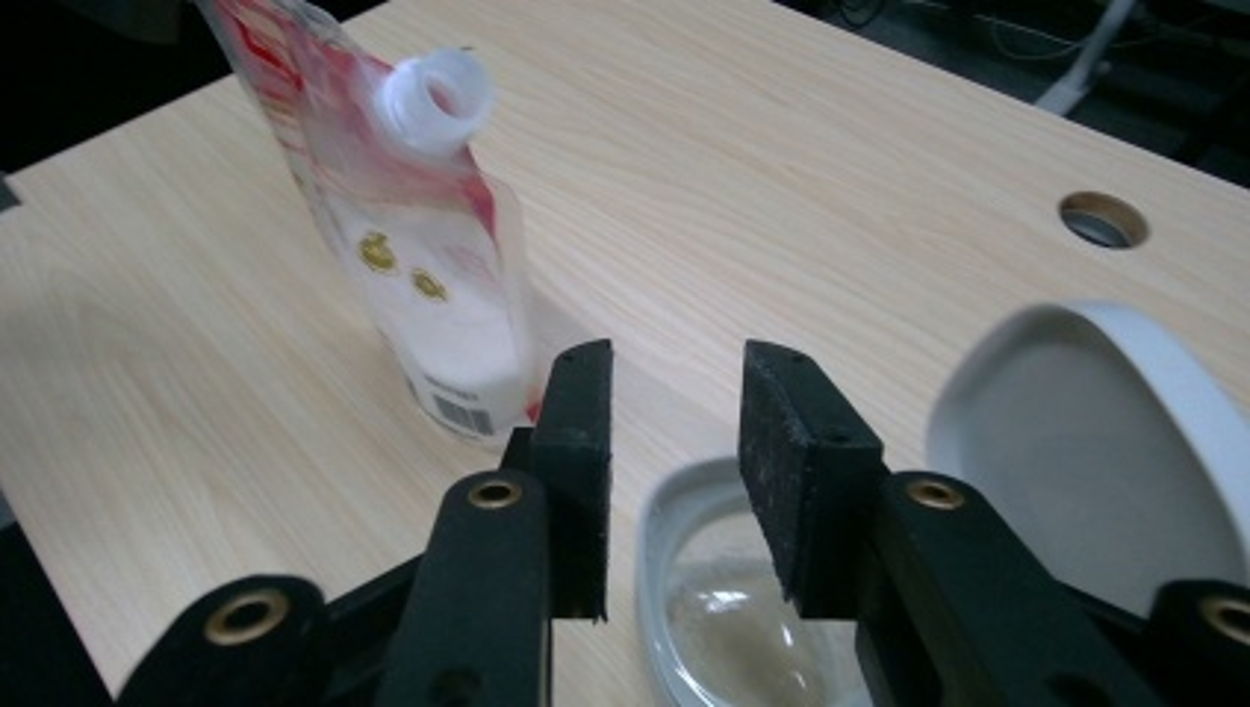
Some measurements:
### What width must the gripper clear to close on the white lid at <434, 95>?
27 millimeters

